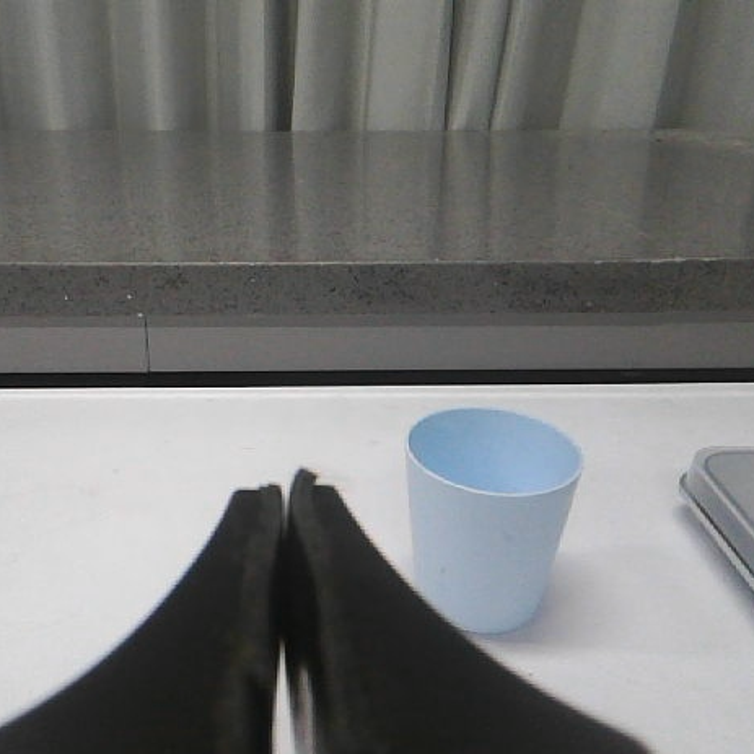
**Question:** What's the end-to-end length of the cup?
a: 101 millimeters b: 67 millimeters
**Answer:** a

**Question:** How much jaw opening does the cup require?
a: 33 millimeters b: 63 millimeters
**Answer:** b

